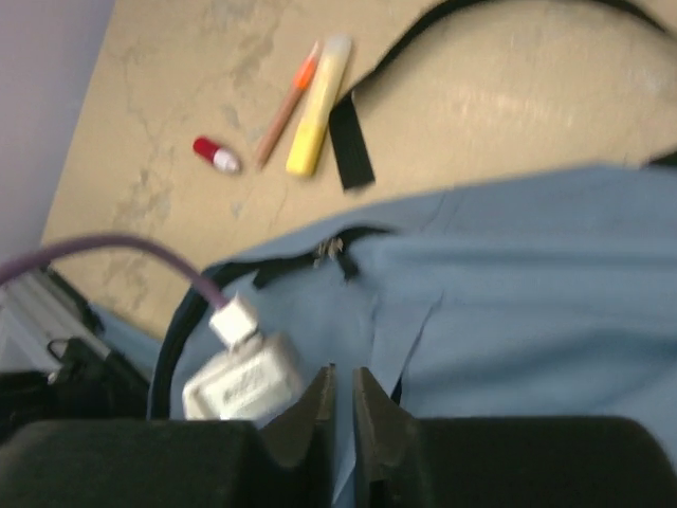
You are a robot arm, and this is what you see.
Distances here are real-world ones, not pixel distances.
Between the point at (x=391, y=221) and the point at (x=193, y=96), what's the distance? 33.3 centimetres.
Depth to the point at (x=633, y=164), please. 25.8 centimetres.
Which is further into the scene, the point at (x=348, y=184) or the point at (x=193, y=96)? The point at (x=193, y=96).
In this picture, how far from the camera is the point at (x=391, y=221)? 24.8 centimetres.
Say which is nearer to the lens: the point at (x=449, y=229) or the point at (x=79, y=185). The point at (x=449, y=229).
